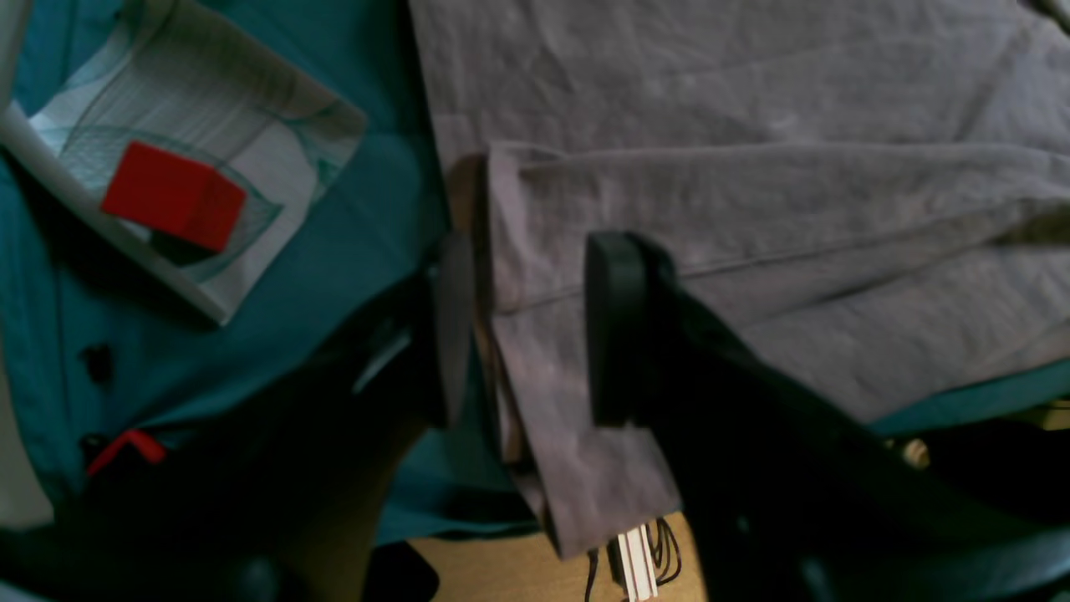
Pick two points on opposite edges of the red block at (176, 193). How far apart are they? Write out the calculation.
True span ≈ 3.0 cm
Opposite edges: (162, 232), (190, 159)
Span in the image = √((190 - 162)² + (232 - 159)²) = 78 px
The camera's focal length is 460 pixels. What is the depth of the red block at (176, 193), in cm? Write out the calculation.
Depth = focal length · true span / span in the image = 460 · 3.0 / 78 = 17.7 cm
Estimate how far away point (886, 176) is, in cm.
23.2
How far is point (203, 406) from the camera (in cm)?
19.3
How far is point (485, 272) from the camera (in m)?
0.20
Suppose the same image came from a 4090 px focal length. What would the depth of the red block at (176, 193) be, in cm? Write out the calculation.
Depth = focal length · true span / span in the image = 4090 · 3.0 / 78 = 157.3 cm
